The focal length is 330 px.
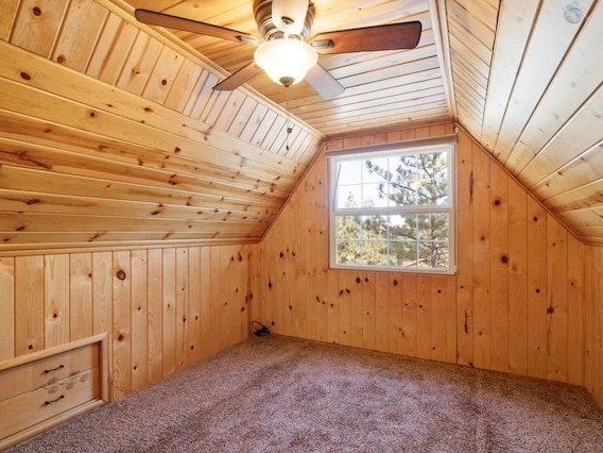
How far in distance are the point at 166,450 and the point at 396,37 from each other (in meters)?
2.18

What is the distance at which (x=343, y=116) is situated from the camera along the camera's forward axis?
260cm

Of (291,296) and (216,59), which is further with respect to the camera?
(291,296)

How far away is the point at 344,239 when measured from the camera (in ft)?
10.6

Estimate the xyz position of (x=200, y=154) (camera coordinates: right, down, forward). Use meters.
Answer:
(-0.65, -0.46, 2.15)

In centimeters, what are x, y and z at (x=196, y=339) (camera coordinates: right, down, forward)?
(-91, 99, 295)

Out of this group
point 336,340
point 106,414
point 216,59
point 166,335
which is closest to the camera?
point 216,59

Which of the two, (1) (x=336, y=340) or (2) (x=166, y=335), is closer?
(2) (x=166, y=335)

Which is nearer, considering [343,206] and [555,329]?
[555,329]

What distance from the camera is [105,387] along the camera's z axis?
2255 millimetres

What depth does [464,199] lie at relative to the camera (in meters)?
2.64

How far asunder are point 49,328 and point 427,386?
8.07 feet

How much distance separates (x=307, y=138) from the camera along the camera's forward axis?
2973 mm

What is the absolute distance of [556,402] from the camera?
6.76 feet

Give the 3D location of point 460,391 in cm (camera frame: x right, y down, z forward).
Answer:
(110, 114, 223)

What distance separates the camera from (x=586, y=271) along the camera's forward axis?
2.24m

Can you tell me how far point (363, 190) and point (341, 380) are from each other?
1659mm

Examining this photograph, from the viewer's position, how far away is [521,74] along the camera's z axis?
3.62 feet

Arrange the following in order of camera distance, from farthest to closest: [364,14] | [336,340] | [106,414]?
[336,340], [106,414], [364,14]

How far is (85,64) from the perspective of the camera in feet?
4.55

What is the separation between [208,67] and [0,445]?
2256 millimetres

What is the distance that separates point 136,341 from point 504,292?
2.80 metres

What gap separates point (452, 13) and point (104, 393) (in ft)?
9.39
